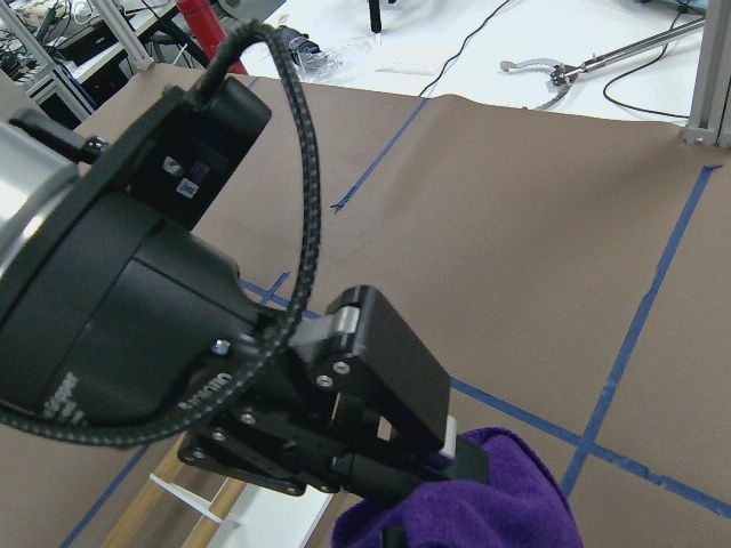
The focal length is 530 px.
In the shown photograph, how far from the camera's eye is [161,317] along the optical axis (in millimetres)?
173

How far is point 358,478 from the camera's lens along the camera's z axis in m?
0.21

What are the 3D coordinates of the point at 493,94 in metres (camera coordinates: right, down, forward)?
(0.228, -0.319, 0.946)

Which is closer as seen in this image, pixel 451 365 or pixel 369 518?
pixel 369 518

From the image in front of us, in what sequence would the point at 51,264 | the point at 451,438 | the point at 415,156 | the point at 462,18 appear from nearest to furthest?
the point at 51,264 → the point at 451,438 → the point at 415,156 → the point at 462,18

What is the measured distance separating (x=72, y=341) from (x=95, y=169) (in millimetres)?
57

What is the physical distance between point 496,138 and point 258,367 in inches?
24.26

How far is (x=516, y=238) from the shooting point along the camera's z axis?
602 mm

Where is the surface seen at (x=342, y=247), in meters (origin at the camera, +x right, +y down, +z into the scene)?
(-0.032, -0.033, 0.685)

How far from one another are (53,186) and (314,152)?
0.09 m

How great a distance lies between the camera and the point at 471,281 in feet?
1.92

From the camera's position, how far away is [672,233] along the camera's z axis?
21.24 inches

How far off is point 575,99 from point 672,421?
0.60 meters

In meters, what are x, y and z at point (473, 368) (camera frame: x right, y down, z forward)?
(0.105, 0.095, 0.521)

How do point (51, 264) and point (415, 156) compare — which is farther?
point (415, 156)

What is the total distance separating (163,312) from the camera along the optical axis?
0.17m

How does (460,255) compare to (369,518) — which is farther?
(460,255)

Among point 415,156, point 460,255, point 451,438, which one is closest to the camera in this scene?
point 451,438

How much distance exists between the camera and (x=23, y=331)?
0.16m

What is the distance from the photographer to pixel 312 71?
1206 millimetres

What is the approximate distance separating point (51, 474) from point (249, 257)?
34.8 cm

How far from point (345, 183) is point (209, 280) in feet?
1.95

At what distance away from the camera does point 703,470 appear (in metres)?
0.41
